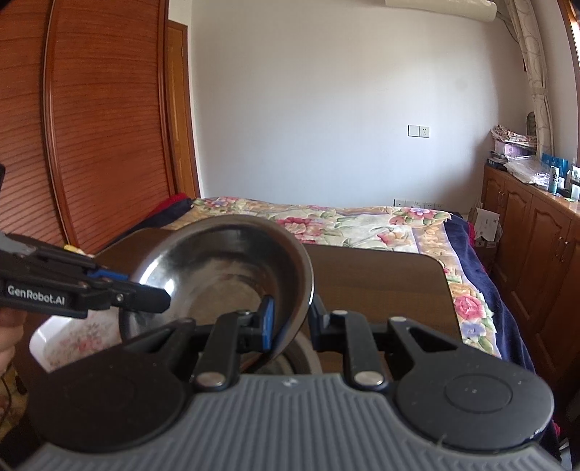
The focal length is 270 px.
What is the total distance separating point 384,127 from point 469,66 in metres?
0.92

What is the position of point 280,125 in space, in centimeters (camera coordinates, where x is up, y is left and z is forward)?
(92.2, 10.4, 202.2)

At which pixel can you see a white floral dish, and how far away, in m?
[73,337], 0.239 m

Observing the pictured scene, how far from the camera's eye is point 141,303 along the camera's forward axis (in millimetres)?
147

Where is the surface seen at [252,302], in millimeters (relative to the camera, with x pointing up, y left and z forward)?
(-40, 26, 169)

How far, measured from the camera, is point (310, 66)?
5.761ft

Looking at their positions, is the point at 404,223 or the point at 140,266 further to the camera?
the point at 404,223

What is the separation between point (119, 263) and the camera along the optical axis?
0.44m

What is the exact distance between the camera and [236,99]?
201.9 cm

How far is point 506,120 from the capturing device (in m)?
1.44

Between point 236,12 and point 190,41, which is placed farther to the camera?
point 190,41

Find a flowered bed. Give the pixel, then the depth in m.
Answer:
[344,225], 1.228 m

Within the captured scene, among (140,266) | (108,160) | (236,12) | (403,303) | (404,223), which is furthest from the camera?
(236,12)

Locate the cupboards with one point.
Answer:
(537, 232)

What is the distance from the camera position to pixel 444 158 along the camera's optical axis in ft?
5.74

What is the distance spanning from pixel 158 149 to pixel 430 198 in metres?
1.93

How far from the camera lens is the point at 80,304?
0.372ft

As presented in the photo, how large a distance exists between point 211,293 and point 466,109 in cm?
217.8

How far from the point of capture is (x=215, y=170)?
7.697 ft

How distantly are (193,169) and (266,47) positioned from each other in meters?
1.27
